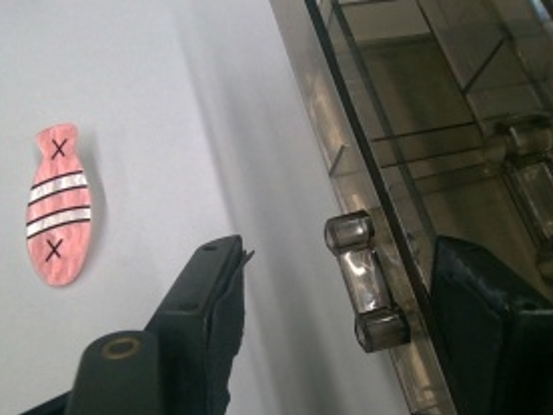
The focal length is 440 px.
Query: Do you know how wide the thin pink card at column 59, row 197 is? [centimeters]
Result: 2.2 cm
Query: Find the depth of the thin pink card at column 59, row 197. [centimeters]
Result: 15.1 cm
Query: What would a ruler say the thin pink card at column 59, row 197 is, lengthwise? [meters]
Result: 0.057 m
